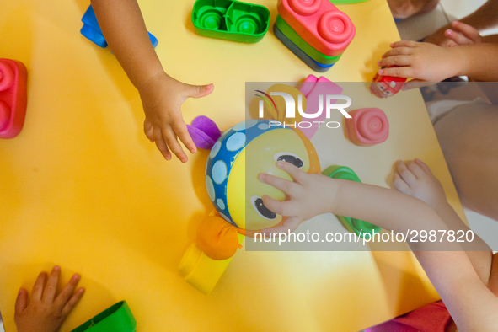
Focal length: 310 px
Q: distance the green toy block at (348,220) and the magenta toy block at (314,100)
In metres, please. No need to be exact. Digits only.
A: 0.15
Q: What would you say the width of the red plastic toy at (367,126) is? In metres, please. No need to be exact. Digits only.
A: 0.05
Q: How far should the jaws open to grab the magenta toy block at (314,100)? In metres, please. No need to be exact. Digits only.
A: 0.05
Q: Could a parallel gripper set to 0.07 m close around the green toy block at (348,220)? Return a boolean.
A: true
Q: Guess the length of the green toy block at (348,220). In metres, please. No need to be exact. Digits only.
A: 0.09
